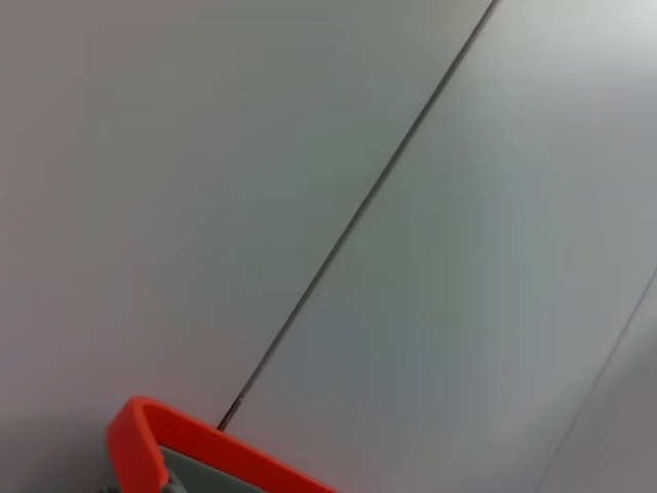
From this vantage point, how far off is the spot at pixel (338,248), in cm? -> 51.9 cm.
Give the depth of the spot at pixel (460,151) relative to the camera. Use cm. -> 57.2 cm.
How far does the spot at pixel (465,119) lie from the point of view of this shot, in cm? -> 57.0 cm.
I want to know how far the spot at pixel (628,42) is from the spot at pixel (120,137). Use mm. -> 542 mm.
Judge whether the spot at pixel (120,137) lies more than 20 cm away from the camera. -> Yes.
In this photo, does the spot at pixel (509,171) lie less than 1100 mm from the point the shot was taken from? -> Yes.
